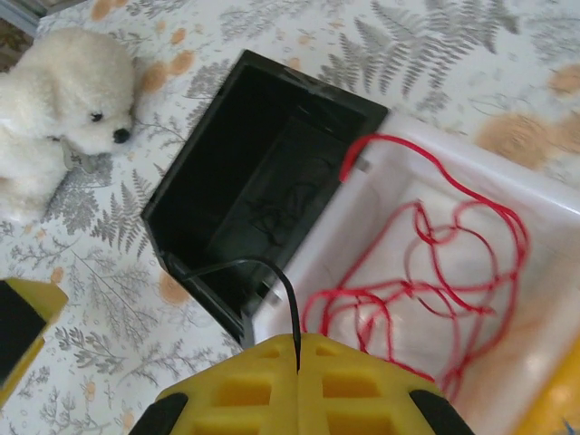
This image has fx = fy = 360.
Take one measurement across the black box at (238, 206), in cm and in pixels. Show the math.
Real span ≈ 16.9 cm
Opposite edges: (189, 291), (314, 79)
Span in pixels = √((314 − 189)² + (291 − 79)²) = 246 px
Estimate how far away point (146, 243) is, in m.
0.353
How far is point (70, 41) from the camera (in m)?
0.327
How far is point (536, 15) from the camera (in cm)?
24.7
